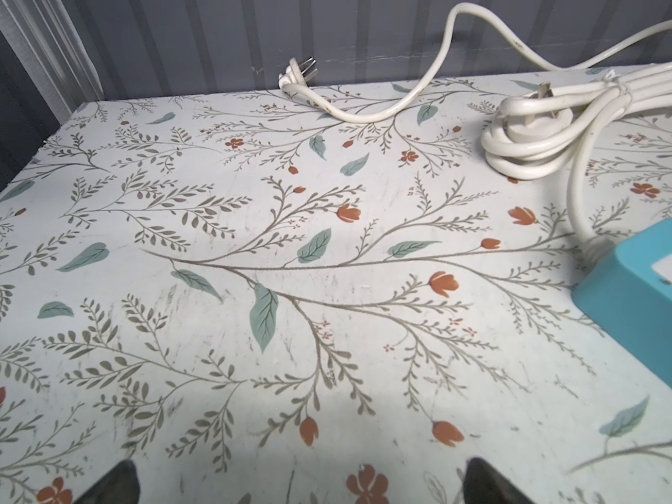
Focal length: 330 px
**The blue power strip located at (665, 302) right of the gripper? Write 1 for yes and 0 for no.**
1

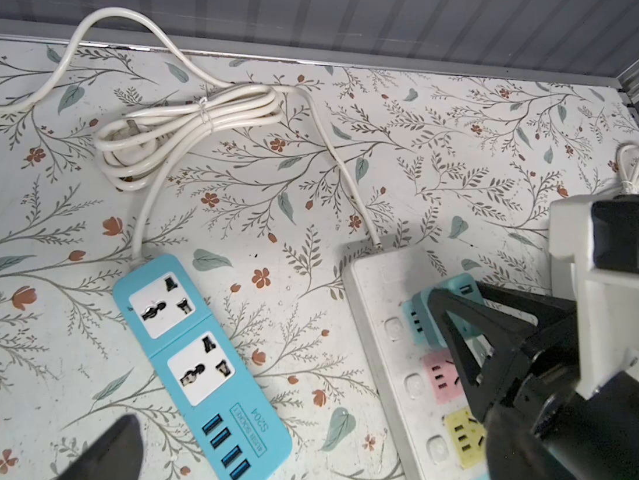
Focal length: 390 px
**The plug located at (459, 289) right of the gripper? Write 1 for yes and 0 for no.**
1

